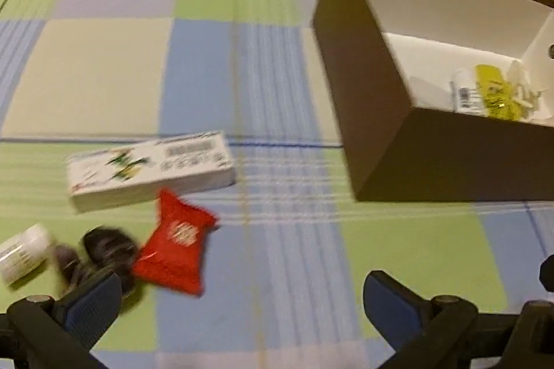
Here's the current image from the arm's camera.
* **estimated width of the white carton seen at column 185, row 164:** 43 mm
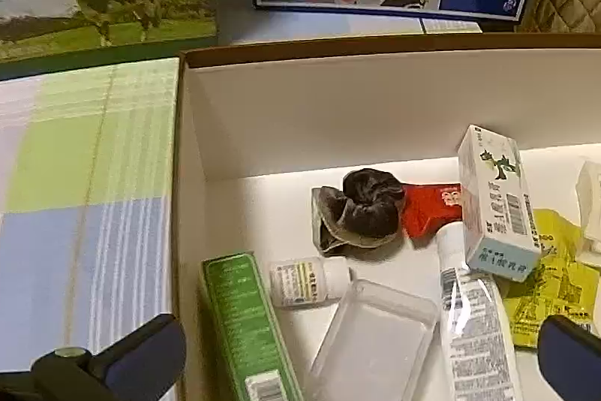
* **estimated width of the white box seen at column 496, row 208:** 44 mm
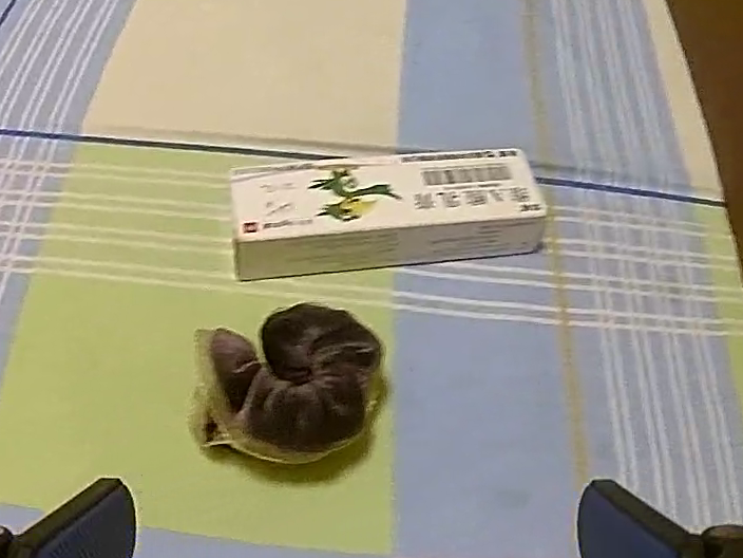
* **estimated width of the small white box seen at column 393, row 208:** 44 mm
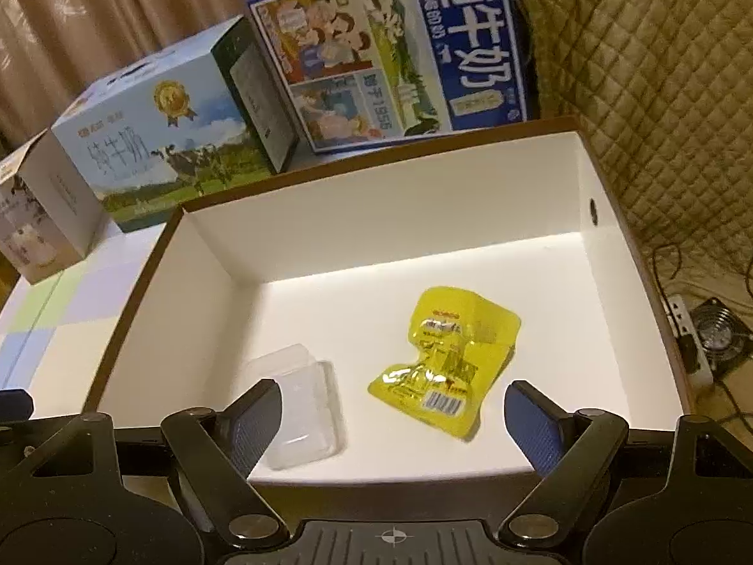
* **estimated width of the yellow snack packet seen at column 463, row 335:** 71 mm
